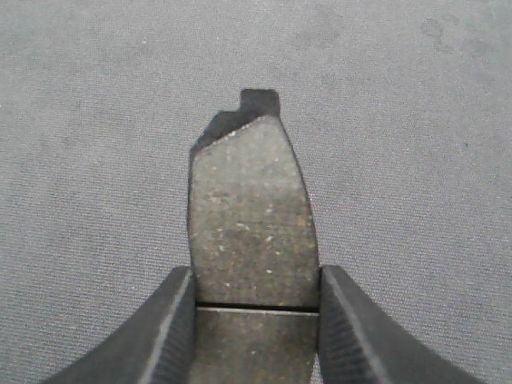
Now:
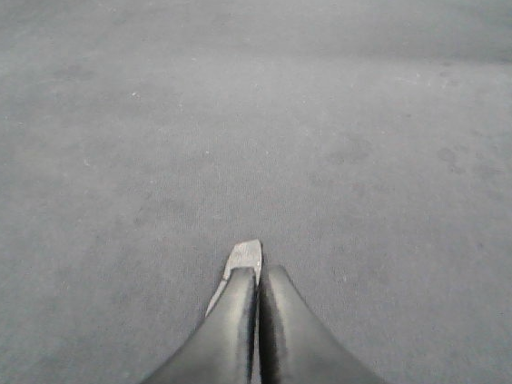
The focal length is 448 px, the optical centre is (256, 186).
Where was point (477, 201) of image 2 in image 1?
[466, 89]
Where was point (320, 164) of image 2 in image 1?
[283, 51]
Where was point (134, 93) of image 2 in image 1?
out of view
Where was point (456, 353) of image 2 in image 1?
[431, 275]
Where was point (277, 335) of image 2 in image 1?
on the gripper
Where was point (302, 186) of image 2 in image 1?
[261, 82]
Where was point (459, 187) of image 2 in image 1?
[446, 71]
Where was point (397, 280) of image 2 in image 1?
[370, 194]
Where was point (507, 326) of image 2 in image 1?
[488, 240]
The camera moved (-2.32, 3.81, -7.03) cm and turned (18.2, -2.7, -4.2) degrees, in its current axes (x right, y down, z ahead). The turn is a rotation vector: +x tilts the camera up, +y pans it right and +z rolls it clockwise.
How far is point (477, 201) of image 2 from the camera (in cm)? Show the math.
Match in image 1: (466, 89)
Lens distortion: small
Without the rotation = (466, 89) rotated by (-18.2, 2.7, 4.2) degrees = (491, 249)
Shift in y = 249 - 201 = 48 px
Pixels from centre = 249 - 186 = 63 px
Depth = (focal length * move down - pixels from centre * move ahead) / shift = (448 * 3.81 - 63 * (-7.03)) / 48 = (1706.88 - (-442.89)) / 48 = 2149.77 / 48 = 44.8 cm
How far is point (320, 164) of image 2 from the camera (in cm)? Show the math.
Match in image 1: (283, 51)
Lens distortion: small
Without the rotation = (283, 51) rotated by (-18.2, 2.7, 4.2) degrees = (307, 200)
Shift in y = 200 - 164 = 36 px
Pixels from centre = 200 - 186 = 14 px
Depth = (focal length * move down - pixels from centre * move ahead) / shift = (448 * 3.81 - 14 * (-7.03)) / 36 = (1706.88 - (-98.42)) / 36 = 1805.3 / 36 = 50.1 cm
